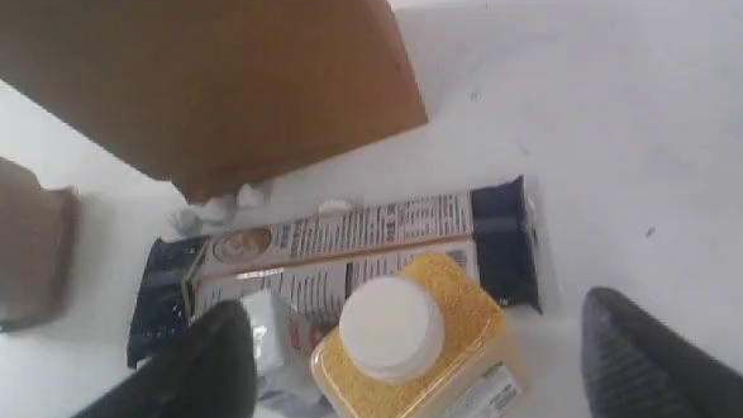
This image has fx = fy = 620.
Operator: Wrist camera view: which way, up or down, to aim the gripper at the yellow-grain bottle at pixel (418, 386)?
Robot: down
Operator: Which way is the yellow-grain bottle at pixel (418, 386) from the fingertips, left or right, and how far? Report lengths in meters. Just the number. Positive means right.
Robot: 0.006
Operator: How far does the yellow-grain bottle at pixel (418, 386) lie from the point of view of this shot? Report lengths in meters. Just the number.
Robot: 0.254
